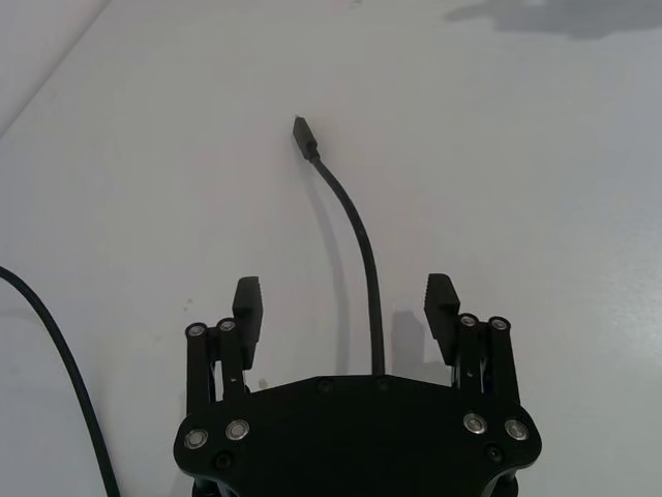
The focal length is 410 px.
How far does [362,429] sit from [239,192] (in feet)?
0.597

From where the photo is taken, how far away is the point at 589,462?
6.19 inches

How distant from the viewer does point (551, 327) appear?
7.08 inches

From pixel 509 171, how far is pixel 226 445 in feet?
0.600

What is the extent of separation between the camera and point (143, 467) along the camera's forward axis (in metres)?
0.181

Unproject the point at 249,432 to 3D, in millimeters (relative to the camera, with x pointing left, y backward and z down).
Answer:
(20, -100, 45)

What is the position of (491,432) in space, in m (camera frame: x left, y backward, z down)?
(-0.039, -0.097, 0.044)

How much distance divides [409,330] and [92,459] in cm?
15.9

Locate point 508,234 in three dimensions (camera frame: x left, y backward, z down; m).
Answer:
(-0.087, -0.197, -0.008)

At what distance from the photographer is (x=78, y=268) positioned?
0.239m

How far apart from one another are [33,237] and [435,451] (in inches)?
10.50

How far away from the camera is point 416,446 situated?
9.5cm

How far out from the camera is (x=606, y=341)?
0.174 metres

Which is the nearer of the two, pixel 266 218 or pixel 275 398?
pixel 275 398

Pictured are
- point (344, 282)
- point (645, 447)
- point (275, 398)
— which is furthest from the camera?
point (344, 282)

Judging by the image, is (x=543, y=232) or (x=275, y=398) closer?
(x=275, y=398)

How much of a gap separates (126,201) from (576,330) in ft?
0.859

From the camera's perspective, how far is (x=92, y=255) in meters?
0.244

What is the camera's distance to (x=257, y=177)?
25.2 cm

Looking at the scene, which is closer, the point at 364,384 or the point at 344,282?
the point at 364,384

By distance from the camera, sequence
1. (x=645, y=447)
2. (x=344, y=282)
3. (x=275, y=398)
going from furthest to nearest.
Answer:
1. (x=344, y=282)
2. (x=645, y=447)
3. (x=275, y=398)

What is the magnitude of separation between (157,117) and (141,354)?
0.563 ft

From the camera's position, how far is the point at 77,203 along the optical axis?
0.261 metres
